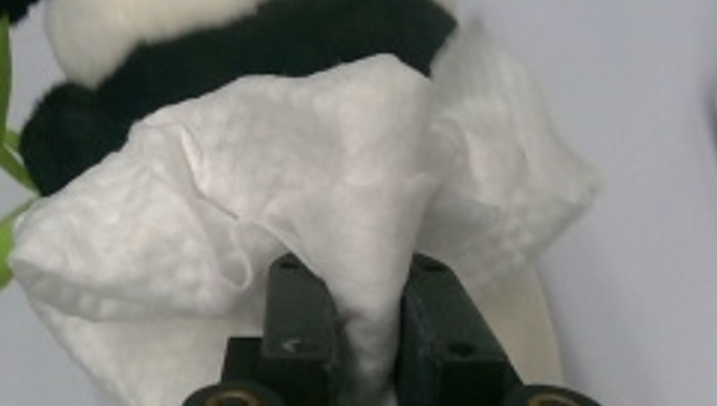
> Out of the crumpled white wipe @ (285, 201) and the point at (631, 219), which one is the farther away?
the point at (631, 219)
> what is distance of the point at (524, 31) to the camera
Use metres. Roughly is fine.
0.30 m
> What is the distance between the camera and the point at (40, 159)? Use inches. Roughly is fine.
6 in
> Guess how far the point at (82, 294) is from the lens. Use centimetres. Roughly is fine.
9 cm
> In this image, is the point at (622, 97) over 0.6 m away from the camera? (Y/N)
N
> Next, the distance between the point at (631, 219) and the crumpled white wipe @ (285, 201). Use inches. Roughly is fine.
8 in
